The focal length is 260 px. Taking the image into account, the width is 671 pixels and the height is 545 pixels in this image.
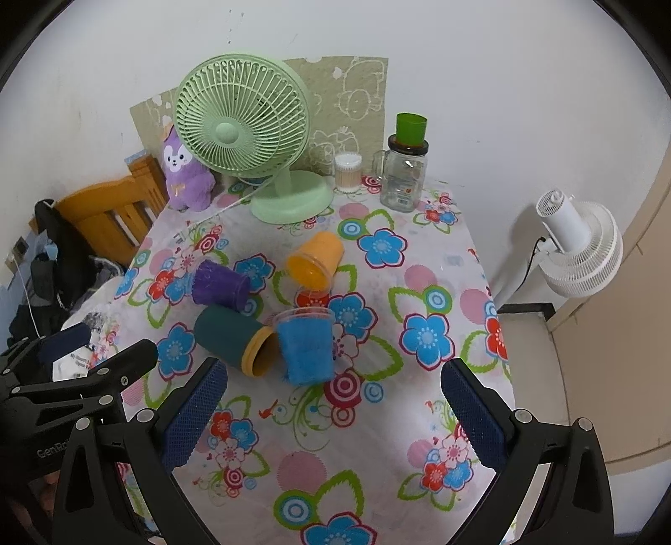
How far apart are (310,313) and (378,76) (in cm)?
46.7

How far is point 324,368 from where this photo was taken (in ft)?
0.910

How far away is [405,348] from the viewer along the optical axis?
33.1cm

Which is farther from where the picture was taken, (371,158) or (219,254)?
(371,158)

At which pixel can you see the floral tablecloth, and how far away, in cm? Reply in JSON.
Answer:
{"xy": [420, 277], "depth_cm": 39.6}

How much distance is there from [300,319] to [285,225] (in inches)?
9.94

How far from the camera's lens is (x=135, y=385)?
0.992 feet

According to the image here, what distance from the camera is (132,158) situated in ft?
1.585

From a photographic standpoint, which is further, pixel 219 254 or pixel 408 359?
pixel 219 254

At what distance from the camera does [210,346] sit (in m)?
0.305

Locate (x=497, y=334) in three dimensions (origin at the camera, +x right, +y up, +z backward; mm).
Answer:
(249, -73, -332)

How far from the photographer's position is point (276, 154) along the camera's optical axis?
334 mm

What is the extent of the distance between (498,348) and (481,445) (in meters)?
0.320

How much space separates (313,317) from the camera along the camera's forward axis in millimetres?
290

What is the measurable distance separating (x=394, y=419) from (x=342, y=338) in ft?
0.418

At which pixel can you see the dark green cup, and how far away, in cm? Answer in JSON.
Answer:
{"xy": [235, 340], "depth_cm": 29.0}

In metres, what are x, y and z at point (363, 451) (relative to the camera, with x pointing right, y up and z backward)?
(0.035, -0.195, -0.259)

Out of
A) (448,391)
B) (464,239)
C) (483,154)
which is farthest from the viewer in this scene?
(483,154)

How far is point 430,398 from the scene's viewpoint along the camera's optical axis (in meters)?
0.290

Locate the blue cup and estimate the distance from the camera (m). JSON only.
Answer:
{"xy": [305, 347], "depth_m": 0.279}
